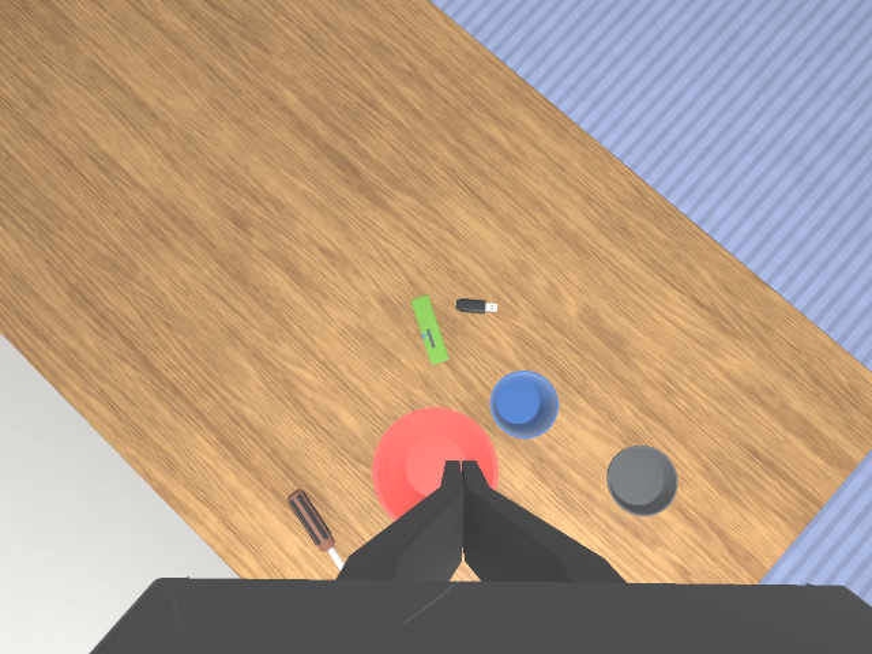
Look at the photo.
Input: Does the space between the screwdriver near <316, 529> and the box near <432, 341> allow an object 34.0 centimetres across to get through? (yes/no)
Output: No.
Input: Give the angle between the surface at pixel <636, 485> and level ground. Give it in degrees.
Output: 0 degrees.
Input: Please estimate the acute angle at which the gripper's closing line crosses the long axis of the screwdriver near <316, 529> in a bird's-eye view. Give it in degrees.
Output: 54 degrees.
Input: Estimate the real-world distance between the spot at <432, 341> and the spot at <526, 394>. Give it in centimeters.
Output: 11.3 centimetres.
